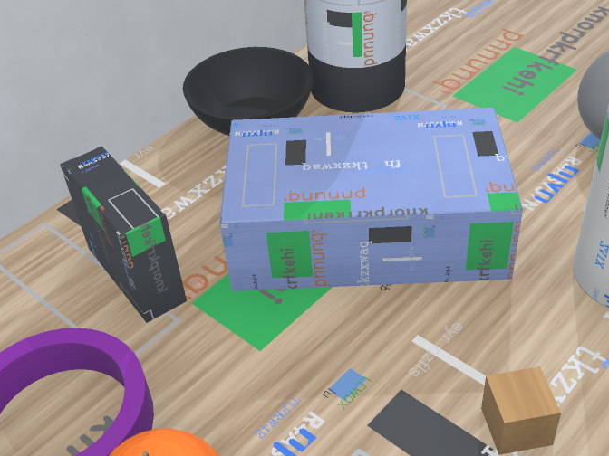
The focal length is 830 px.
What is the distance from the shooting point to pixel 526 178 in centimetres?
56.8

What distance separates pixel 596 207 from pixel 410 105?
22.4 cm

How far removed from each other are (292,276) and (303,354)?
5.2cm

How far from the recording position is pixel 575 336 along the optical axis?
0.47 m

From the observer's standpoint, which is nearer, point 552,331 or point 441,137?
point 552,331

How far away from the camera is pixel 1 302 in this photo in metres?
0.52

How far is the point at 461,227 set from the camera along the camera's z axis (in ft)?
1.54

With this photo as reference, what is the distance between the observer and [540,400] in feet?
1.32

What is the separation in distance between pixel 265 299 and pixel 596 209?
19.8 cm

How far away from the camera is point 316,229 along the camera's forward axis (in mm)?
472

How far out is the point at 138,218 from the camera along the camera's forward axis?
17.88 inches

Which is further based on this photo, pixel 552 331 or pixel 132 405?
pixel 552 331

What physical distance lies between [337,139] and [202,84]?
0.17 metres

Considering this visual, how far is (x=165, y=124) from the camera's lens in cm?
87.2

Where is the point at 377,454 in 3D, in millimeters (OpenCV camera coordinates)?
(37, 115, 420)

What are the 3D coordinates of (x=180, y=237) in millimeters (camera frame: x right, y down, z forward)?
(-81, 6, 547)

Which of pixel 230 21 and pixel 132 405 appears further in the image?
pixel 230 21
